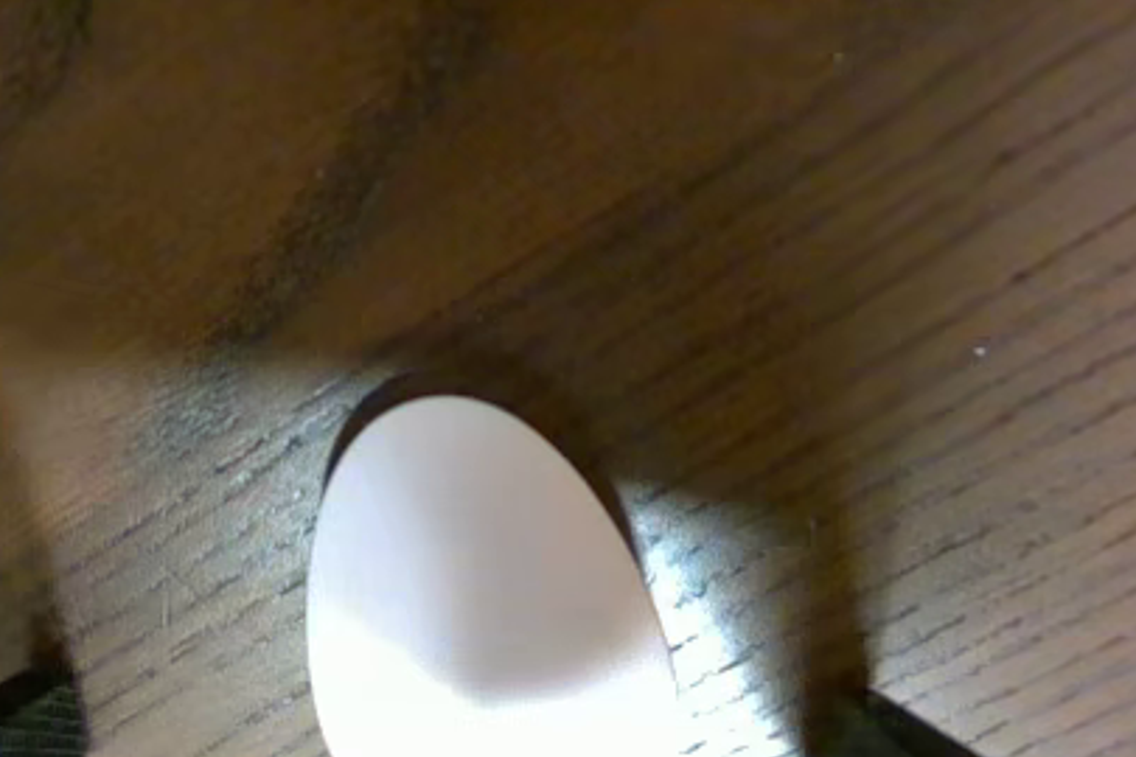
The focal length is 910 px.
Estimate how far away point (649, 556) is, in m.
0.085
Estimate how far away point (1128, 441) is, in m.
0.079
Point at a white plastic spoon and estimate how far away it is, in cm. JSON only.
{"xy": [492, 679], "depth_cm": 8.8}
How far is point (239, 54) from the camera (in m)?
0.067
